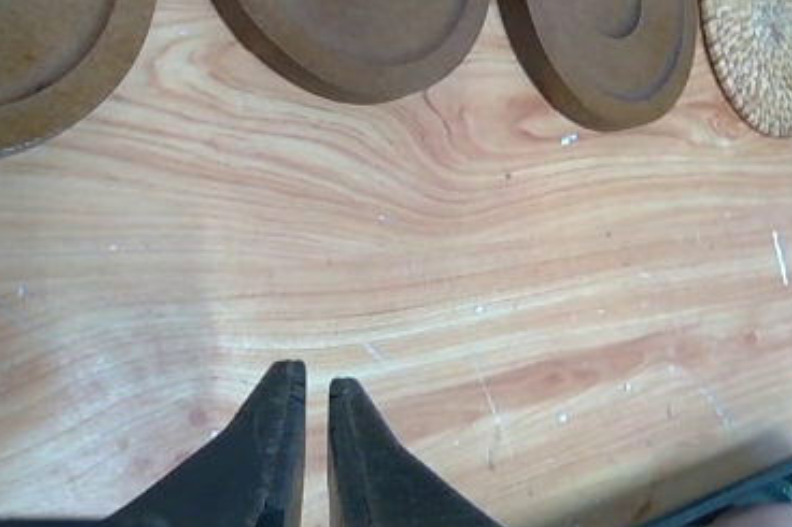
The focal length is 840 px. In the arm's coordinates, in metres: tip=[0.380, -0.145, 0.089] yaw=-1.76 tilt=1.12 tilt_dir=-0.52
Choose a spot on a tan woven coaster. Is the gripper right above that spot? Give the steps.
Tan woven coaster: at (760, 1)
Going straight down, the gripper lands at: (145, 389)
Error right in the picture: about 0.292 m
Error up in the picture: about 0.189 m
Picture right, in the arm's axes = (cos(yaw), sin(yaw)) = (cos(-1.76), sin(-1.76)) = (-0.188, -0.982)
Picture up, in the arm's axes = (-sin(yaw), cos(yaw)) = (0.982, -0.188)
Move = error right * picture right + error up * picture up = 0.292 * (-0.188, -0.982) + 0.189 * (0.982, -0.188) = (0.131, -0.322) m
Target = tip + move = (0.380, -0.145) + (0.131, -0.322) = (0.511, -0.467) m
Distance to move = sqrt(0.131^2 + (-0.322)^2) = 0.348 m
Lined up (within 0.02 m)? 0.348 >= 0.02, so no
